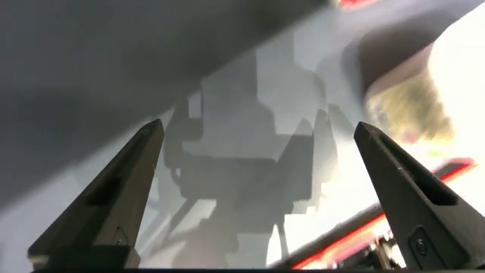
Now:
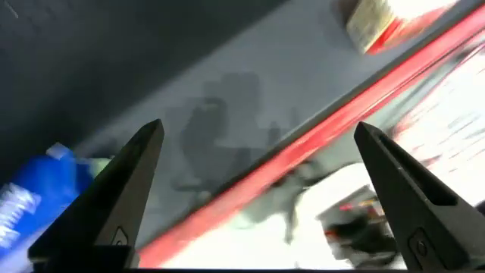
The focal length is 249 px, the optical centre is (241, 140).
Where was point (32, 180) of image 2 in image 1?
out of view
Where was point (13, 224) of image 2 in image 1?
out of view
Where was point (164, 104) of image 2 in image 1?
[47, 216]
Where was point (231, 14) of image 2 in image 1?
[167, 68]
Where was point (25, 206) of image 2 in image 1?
out of view
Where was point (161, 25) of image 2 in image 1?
[53, 76]
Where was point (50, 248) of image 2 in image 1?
on the gripper
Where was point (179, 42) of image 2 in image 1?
[80, 109]
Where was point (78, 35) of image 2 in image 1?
out of view
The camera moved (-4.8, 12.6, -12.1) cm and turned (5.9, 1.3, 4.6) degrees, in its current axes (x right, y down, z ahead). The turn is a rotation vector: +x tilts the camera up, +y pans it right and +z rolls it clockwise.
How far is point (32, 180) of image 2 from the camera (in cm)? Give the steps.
Match in image 1: out of view, so can't triangulate
Estimated depth ≈ 17.3 cm
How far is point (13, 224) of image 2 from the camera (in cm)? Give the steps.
Match in image 1: out of view, so can't triangulate
Estimated depth ≈ 17.0 cm
